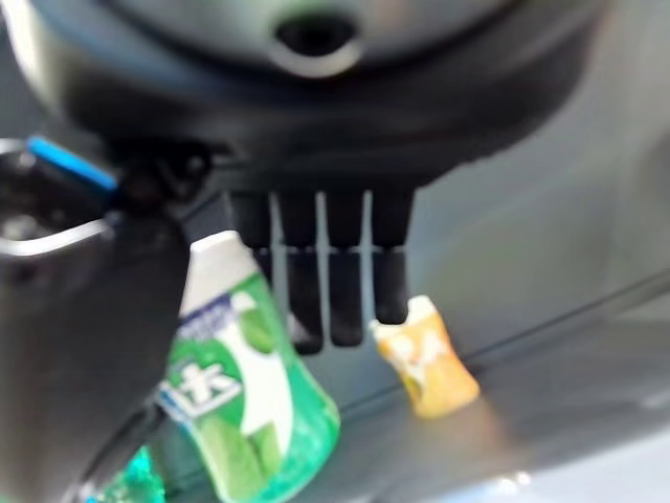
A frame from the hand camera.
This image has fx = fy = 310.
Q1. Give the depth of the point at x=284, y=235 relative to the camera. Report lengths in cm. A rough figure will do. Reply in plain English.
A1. The estimated depth of the point at x=284, y=235 from the camera is 11 cm.

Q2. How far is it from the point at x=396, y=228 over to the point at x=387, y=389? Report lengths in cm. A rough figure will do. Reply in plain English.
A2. The point at x=396, y=228 and the point at x=387, y=389 sit about 28 cm from each other.

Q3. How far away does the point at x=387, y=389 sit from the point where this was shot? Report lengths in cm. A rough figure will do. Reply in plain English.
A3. From the lens, the point at x=387, y=389 is about 34 cm away.

